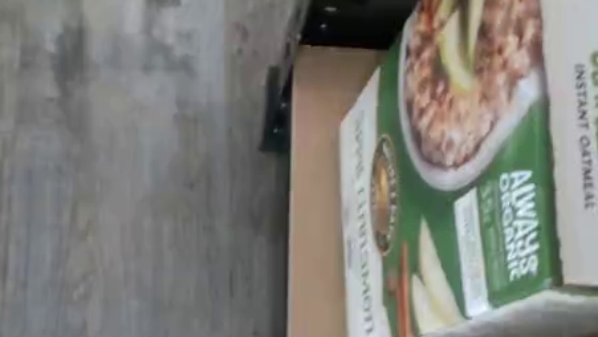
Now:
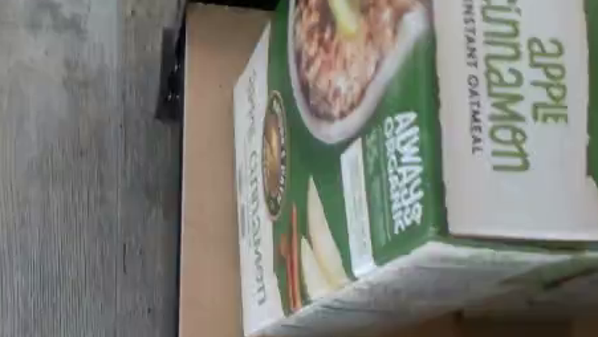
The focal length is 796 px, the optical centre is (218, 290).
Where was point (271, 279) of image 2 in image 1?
[379, 311]
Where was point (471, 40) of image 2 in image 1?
[582, 103]
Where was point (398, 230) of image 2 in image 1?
[513, 277]
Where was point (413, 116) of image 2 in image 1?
[528, 174]
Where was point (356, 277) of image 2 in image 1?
[469, 317]
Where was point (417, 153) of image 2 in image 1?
[532, 208]
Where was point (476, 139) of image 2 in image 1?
[589, 196]
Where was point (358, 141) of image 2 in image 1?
[473, 191]
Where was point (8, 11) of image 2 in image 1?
[124, 54]
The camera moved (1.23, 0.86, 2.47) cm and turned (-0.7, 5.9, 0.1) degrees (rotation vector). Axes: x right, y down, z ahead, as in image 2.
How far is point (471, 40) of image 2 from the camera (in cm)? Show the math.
Same point in image 1: (582, 103)
Lens distortion: small
With the camera's turn undone = (582, 103) rotated by (0.7, -5.9, -0.1) degrees = (488, 100)
Disparity in y = 100 - 40 = 60 px
Pixels from centre = 100 - 290 = -190 px
Depth = (focal length · move down - pixels from centre · move ahead) / disparity = (796 · 0.86 - (-190) · 2.47) / 60 = (684.56 - (-469.3)) / 60 = 1153.86 / 60 = 19.2 cm
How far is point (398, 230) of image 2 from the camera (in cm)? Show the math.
Same point in image 1: (513, 277)
Lens distortion: small
With the camera's turn undone = (513, 277) rotated by (0.7, -5.9, -0.1) degrees = (423, 267)
Disparity in y = 267 - 230 = 37 px
Pixels from centre = 267 - 290 = -23 px
Depth = (focal length · move down - pixels from centre · move ahead) / disparity = (796 · 0.86 - (-23) · 2.47) / 37 = (684.56 - (-56.81)) / 37 = 741.37 / 37 = 20.0 cm
